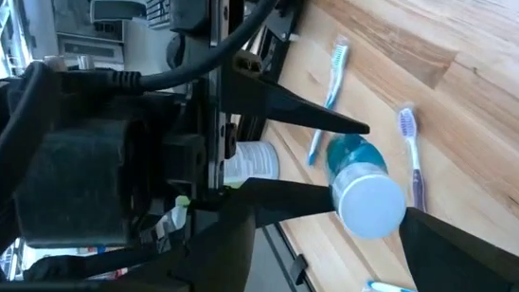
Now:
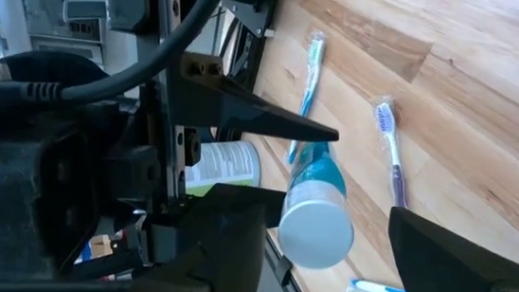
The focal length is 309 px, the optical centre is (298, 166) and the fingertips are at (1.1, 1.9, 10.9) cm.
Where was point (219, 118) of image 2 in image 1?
[264, 108]
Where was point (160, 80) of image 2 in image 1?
[209, 76]
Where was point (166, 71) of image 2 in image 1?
[221, 66]
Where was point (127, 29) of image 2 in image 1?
[186, 30]
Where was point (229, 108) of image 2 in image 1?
[273, 99]
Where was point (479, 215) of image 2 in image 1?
[499, 220]
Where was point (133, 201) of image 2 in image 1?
[182, 184]
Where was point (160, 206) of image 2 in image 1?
[202, 193]
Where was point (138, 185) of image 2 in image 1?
[189, 168]
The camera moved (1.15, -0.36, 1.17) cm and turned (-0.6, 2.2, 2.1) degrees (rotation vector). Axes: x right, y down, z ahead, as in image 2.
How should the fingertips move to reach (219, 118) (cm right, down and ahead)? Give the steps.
Same point in image 1: (264, 108)
Lens distortion: small
With the camera's turn undone = (264, 108) rotated by (0.6, -2.2, -2.1) degrees = (250, 106)
Shift in x = 250 - 219 = 31 px
Pixels from centre = 250 - 298 = -48 px
Depth = (focal length * move right - pixels from centre * move ahead) / shift = (309 * 1.15 - (-48) * 1.17) / 31 = (355.35 - (-56.16)) / 31 = 411.51 / 31 = 13.3 cm
Right of the camera = (x - centre x) * depth / focal length = (219 - 298) * 13.3 / 309 = -3.4 cm
Down from the camera = (y - centre y) * depth / focal length = (118 - 166) * 13.3 / 309 = -2.1 cm
From the fingertips = (right, down, depth) - fingertips = (-3.4, -2.1, 13.3) - (1.1, 1.9, 10.9) = (-4.5, -4.0, 2.4) cm
Would closing now pinch that exact spot? no
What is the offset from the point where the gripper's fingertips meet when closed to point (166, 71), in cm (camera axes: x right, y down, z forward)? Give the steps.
Same point in image 1: (221, 66)
Lens distortion: small
With the camera's turn undone = (221, 66) rotated by (0.6, -2.2, -2.1) degrees = (204, 64)
Shift in x = 204 - 166 = 38 px
Pixels from centre = 204 - 298 = -94 px
Depth = (focal length * move right - pixels from centre * move ahead) / shift = (309 * 1.15 - (-94) * 1.17) / 38 = (355.35 - (-109.98)) / 38 = 465.33 / 38 = 12.2 cm
Right of the camera = (x - centre x) * depth / focal length = (166 - 298) * 12.2 / 309 = -5.2 cm
Down from the camera = (y - centre y) * depth / focal length = (71 - 166) * 12.2 / 309 = -3.8 cm
From the fingertips = (right, down, depth) - fingertips = (-5.2, -3.8, 12.2) - (1.1, 1.9, 10.9) = (-6.3, -5.7, 1.3) cm
Would closing now pinch that exact spot? no
